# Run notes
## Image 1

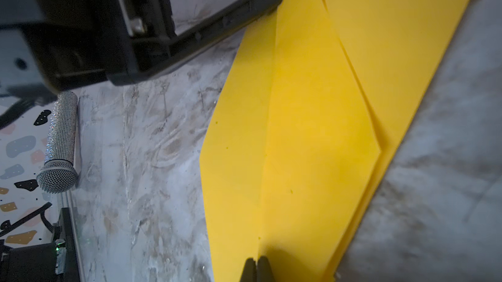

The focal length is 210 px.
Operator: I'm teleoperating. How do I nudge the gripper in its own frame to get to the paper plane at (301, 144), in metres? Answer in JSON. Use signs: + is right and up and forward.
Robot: {"right_m": 0.020, "up_m": 0.050, "forward_m": 0.019}
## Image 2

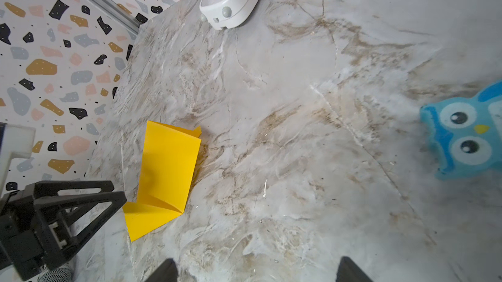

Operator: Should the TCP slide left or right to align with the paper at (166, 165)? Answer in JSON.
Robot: {"answer": "left"}
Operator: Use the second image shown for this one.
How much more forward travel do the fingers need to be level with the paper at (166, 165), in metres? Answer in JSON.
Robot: {"answer_m": 0.196}
